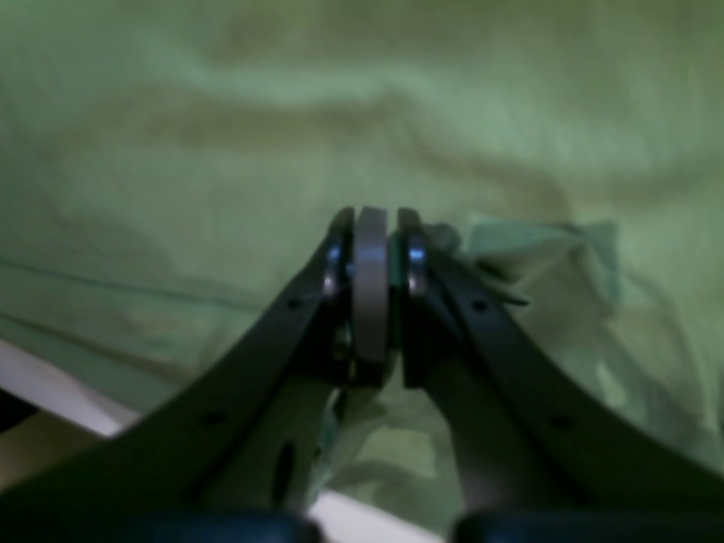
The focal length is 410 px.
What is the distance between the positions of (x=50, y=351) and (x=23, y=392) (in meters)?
0.073

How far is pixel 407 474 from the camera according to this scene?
20.0cm

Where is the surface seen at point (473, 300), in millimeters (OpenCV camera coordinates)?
(22, 6, 81)

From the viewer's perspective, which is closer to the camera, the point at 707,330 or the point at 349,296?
the point at 349,296

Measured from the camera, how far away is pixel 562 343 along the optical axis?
0.147 m

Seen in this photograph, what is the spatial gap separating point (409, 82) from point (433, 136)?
0.82 inches

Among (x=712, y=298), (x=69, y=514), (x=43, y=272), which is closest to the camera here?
(x=69, y=514)

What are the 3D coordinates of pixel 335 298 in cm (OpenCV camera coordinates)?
(-0.5, 0.6, 8.9)

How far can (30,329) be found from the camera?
11.85 inches

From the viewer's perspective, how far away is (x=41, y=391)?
32.4 cm

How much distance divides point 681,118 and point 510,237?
6.2cm

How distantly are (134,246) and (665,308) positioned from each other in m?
0.250

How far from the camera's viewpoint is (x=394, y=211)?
6.44 inches

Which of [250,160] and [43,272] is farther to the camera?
[43,272]

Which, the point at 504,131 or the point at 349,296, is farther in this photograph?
the point at 504,131

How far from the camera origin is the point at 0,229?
281 mm

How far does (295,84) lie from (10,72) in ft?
0.604

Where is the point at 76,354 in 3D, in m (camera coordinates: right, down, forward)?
(-0.191, 0.055, 0.286)

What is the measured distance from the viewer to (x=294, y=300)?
0.279 ft

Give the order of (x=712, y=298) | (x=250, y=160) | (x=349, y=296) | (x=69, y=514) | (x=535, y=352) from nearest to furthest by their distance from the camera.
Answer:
(x=69, y=514), (x=535, y=352), (x=349, y=296), (x=712, y=298), (x=250, y=160)

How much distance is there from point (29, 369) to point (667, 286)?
1.333 ft

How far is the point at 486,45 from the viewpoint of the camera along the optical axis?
5.34 inches

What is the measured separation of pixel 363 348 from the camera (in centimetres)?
9.4
